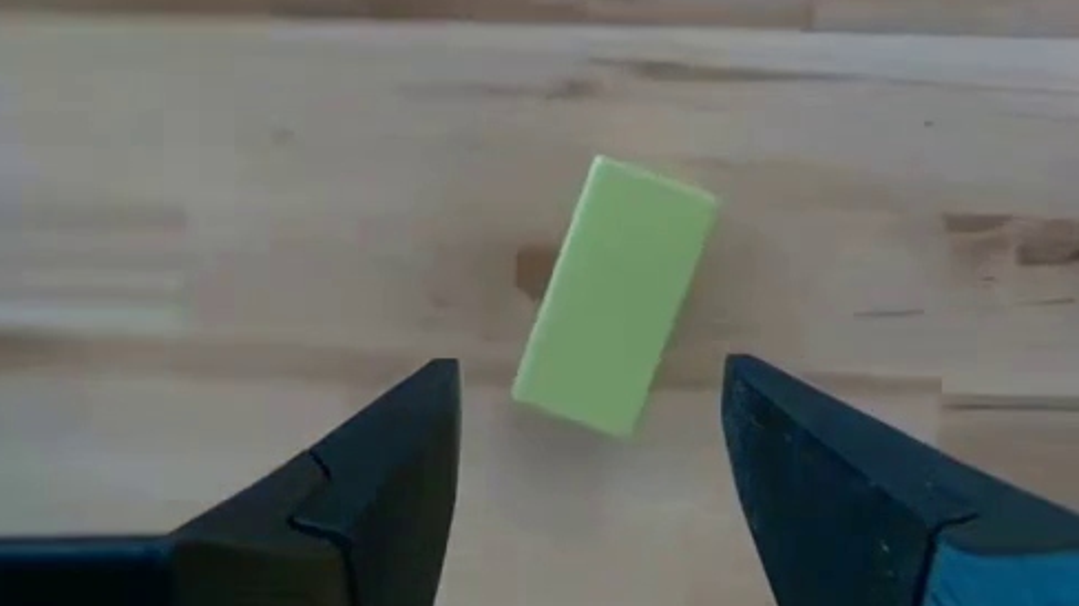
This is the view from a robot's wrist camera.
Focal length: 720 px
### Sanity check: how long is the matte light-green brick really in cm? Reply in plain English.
The estimated length of the matte light-green brick is 6.1 centimetres.

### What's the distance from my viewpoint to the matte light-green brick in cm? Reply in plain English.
The range from the camera to the matte light-green brick is 16.6 centimetres.

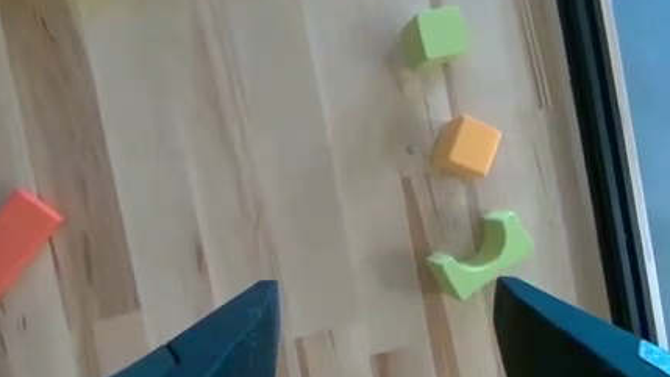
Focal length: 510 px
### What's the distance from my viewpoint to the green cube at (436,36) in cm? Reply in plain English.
The range from the camera to the green cube at (436,36) is 31.5 centimetres.

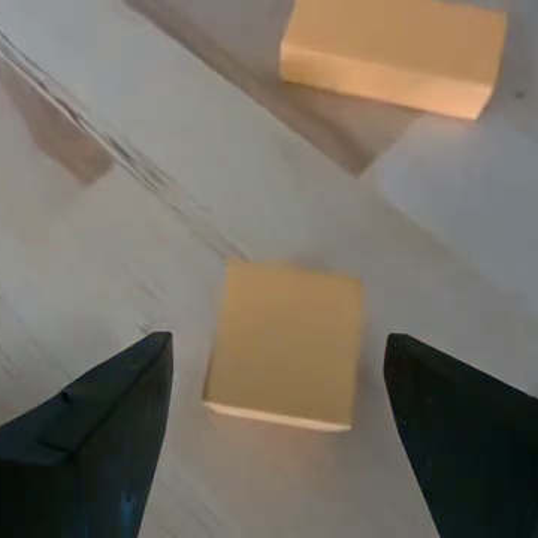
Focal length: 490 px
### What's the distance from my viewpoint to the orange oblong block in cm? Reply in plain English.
The range from the camera to the orange oblong block is 13.6 centimetres.

